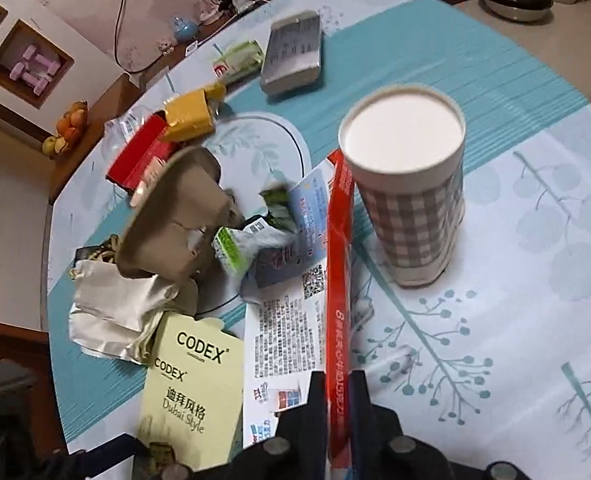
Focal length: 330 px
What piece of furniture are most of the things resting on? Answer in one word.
Table
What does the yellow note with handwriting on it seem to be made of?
It seems to be made of paper.
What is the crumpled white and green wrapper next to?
It is next to the brown molded carton-like piece.
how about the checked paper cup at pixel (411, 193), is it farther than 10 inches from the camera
No.
